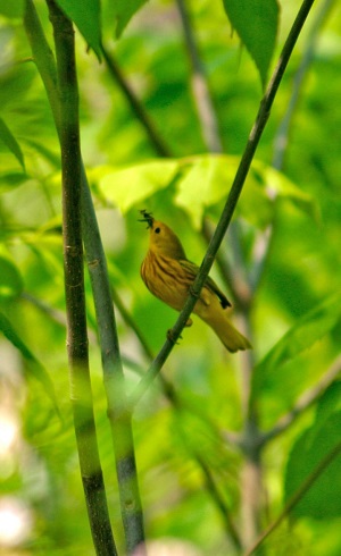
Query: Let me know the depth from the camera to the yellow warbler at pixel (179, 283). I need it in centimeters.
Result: Approximately 96.8 centimeters.
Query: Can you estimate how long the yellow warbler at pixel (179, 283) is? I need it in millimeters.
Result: I make the yellow warbler at pixel (179, 283) about 117 millimeters.
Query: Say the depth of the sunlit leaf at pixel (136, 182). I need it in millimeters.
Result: The camera is 1106 millimeters from the sunlit leaf at pixel (136, 182).
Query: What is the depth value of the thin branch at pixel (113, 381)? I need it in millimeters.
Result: I'd estimate 831 millimeters.
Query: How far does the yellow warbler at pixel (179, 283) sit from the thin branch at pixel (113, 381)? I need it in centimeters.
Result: Best guess: 15.5 centimeters.
